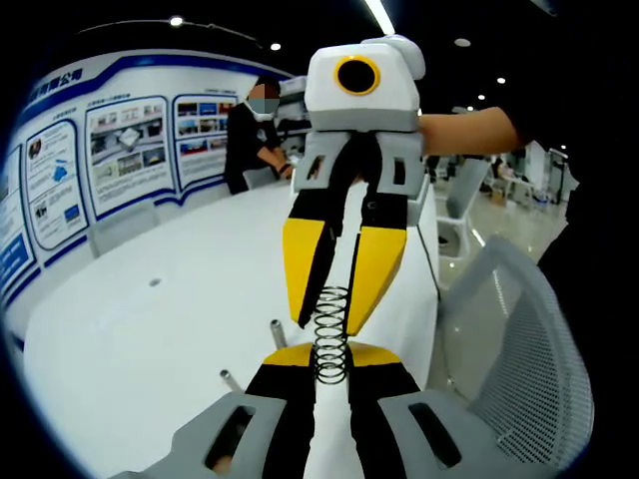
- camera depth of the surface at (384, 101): 10.5 centimeters
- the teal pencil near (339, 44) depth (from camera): teal pencil not visible
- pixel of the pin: (279, 335)
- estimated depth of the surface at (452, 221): 89.9 centimeters
